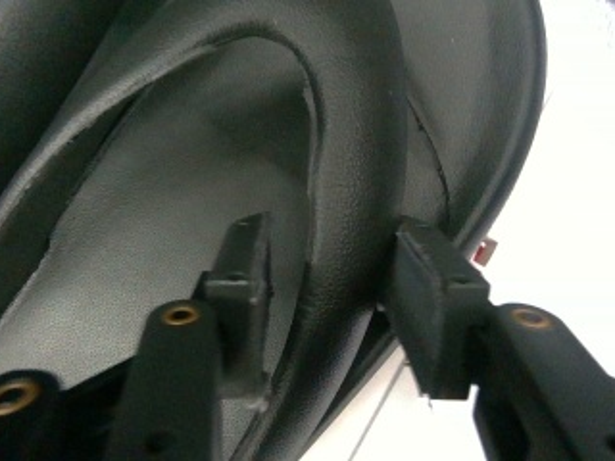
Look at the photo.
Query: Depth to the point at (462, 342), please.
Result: 72 mm
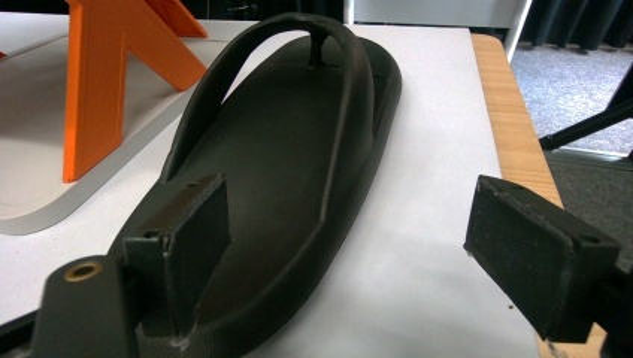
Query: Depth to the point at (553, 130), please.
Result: 1189 mm
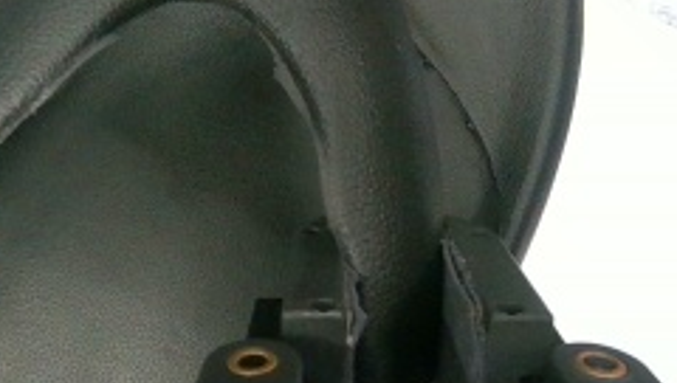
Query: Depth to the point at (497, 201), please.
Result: 152 mm
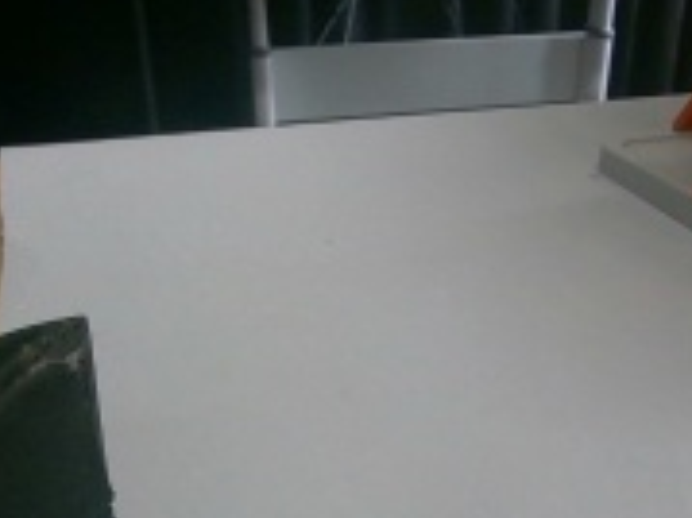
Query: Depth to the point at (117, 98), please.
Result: 1598 mm
